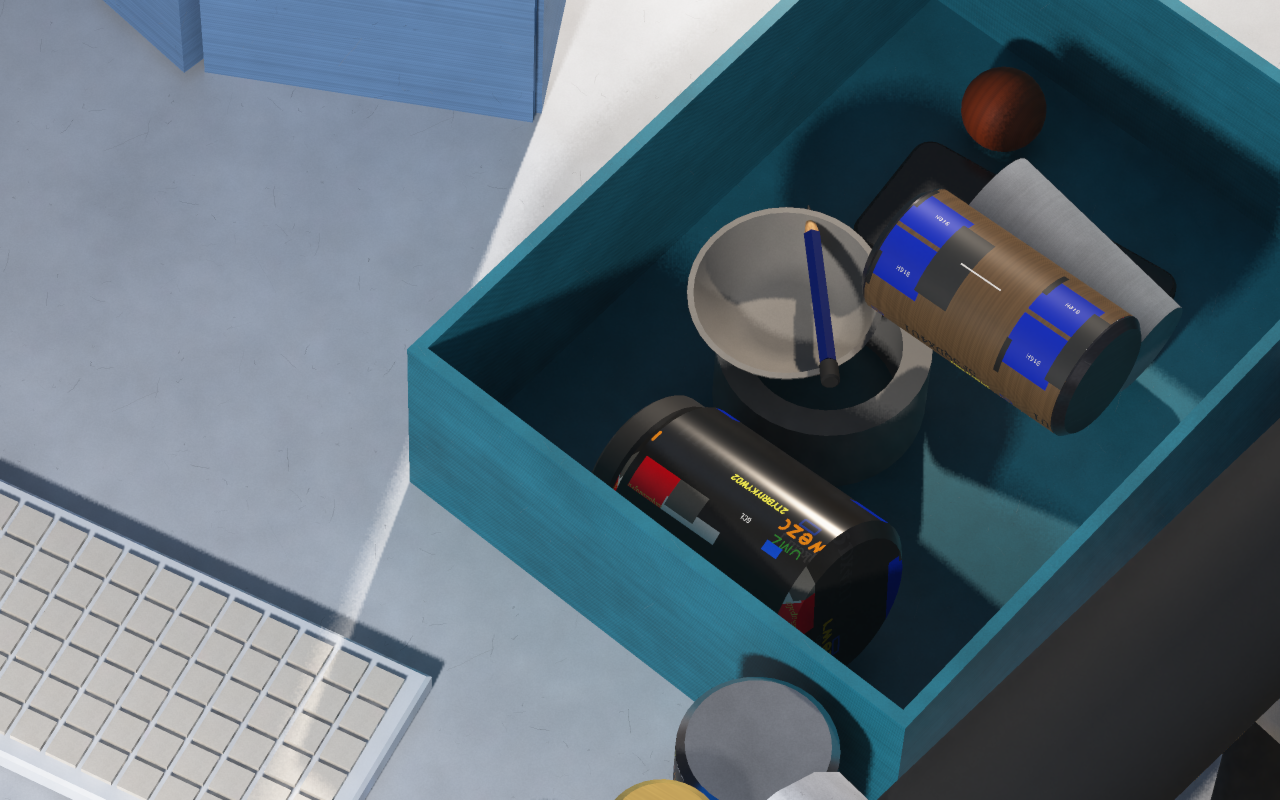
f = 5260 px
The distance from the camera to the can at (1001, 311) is 2.44 meters.
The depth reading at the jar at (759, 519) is 2.42 meters.
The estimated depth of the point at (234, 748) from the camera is 2.45 meters.
